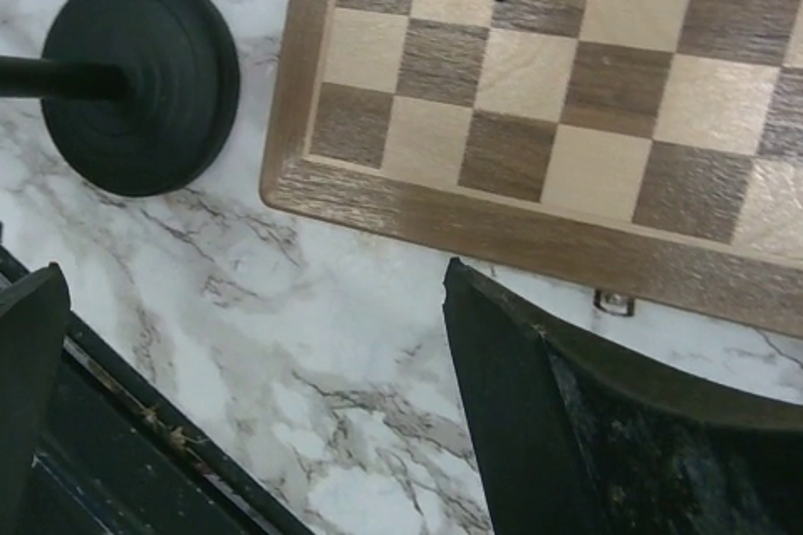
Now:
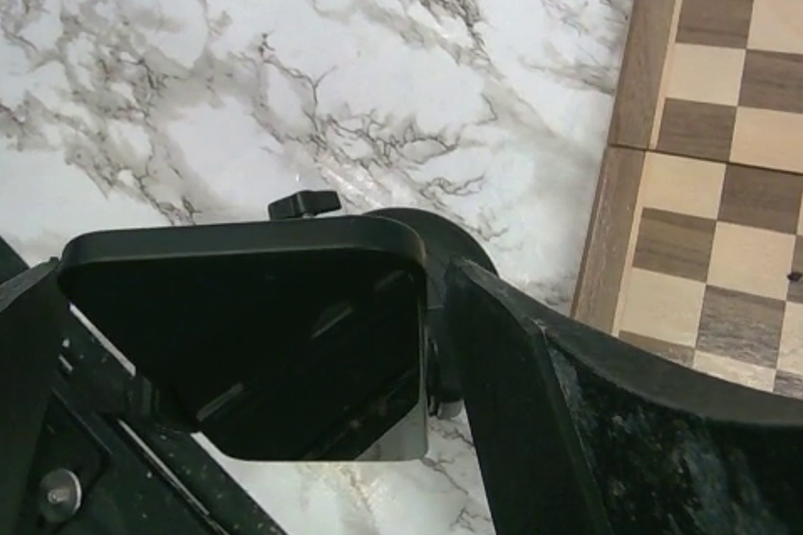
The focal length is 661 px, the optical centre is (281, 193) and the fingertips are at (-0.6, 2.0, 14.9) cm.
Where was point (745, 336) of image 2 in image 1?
[444, 73]
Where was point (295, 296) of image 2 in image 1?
out of view
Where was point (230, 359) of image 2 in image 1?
out of view
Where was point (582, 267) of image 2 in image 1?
[287, 14]
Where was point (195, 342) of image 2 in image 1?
out of view
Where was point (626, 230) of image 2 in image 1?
out of view
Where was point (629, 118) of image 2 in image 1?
out of view
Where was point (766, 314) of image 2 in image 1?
[468, 44]
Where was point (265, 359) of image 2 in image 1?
out of view
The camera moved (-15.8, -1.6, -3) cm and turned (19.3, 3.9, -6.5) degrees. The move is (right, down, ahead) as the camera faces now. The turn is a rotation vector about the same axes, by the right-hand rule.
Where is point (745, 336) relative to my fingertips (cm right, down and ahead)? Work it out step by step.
Same point in image 1: (444, 73)
Lens distortion: small
Without the rotation = (444, 73) rotated by (-19.3, -3.9, 6.5) degrees = (396, 314)
Disparity in x = 396 - 745 = -349 px
Pixels from centre = 396 - 281 = 115 px
Depth = (focal length * move right - pixels from centre * move ahead) / disparity = (661 * (-15.8) - 115 * (-3)) / (-349) = (-10443.8 - (-345)) / (-349) = -10098.8 / (-349) = 28.9 cm
Right of the camera ~ 20.6 cm
Down from the camera ~ 6.4 cm
From the fingertips = (right, down, depth) - fingertips = (20.6, 6.4, 28.9) - (-0.6, 2.0, 14.9) = (21.2, 4.4, 14.0) cm
If I closed now, would that point be between the fingertips? no
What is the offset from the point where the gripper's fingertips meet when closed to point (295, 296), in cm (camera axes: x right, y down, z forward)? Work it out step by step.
Same point in image 1: out of view, so can't triangulate
Depth ~ 14.6 cm
Right of the camera = (x - centre x) * depth / focal length = (295 - 281) * 14.6 / 661 = 0.3 cm
Down from the camera = (y - centre y) * depth / focal length = (296 - 193) * 14.6 / 661 = 2.3 cm
From the fingertips = (right, down, depth) - fingertips = (0.3, 2.3, 14.6) - (-0.6, 2.0, 14.9) = (0.9, 0.3, -0.3) cm
If I closed now, would that point be between the fingertips? yes
